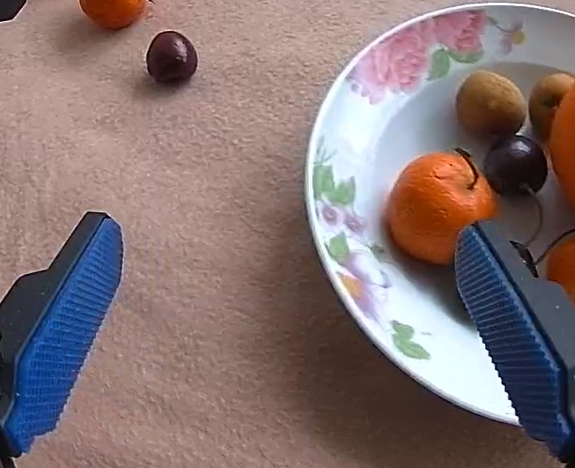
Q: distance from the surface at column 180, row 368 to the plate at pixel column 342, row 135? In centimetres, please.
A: 10.0 cm
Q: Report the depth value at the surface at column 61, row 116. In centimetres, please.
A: 23.6 cm
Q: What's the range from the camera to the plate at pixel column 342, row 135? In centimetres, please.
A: 19.1 cm
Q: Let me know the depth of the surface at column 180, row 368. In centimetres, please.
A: 17.7 cm
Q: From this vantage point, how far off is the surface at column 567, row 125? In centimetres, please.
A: 16.6 cm
